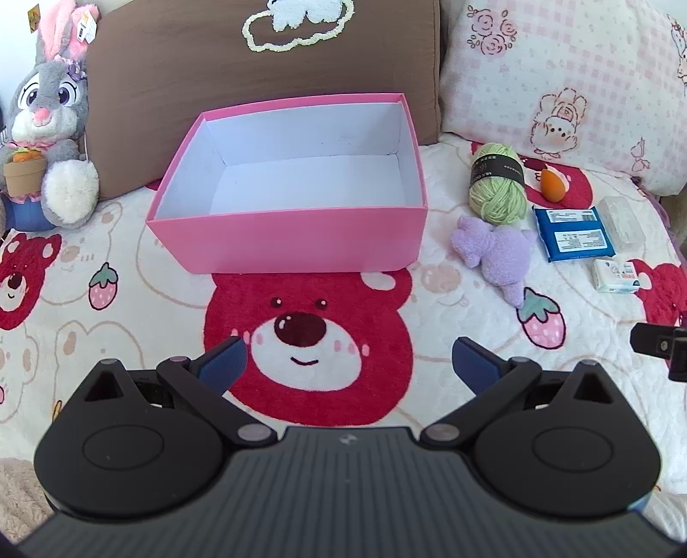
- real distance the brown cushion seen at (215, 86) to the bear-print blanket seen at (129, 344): 0.362 m
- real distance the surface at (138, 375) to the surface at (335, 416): 0.228 m
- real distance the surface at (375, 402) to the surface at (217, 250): 0.225 m
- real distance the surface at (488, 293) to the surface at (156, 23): 0.620 m
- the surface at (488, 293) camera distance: 0.340 m
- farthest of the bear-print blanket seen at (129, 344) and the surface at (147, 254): The surface at (147, 254)
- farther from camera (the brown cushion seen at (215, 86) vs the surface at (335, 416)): The brown cushion seen at (215, 86)
